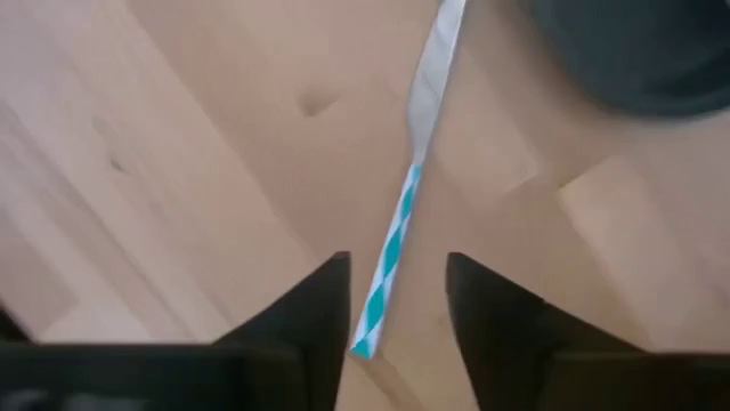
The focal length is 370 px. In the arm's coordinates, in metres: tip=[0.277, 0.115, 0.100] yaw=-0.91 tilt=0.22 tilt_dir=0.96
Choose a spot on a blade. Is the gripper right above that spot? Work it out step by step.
Blade: pixel (435, 64)
Spot straight below the gripper: (395, 209)
Error right in the picture ≈ 0.021 m
Error up in the picture ≈ 0.080 m
Picture right, in the arm's axes = (cos(yaw), sin(yaw)) = (cos(-0.91), sin(-0.91)) = (0.614, -0.790)
Picture up, in the arm's axes = (-sin(yaw), cos(yaw)) = (0.790, 0.614)
Move = error right × picture right + error up × picture up = 0.021 × (0.614, -0.790) + 0.080 × (0.790, 0.614) = (0.076, 0.033) m
Target = tip + move = (0.277, 0.115) + (0.076, 0.033) = (0.353, 0.148) m
Distance to move = √(0.076² + 0.033²) = 0.083 m
Lined up (within 0.02 m)? 0.083 ≥ 0.02, so no
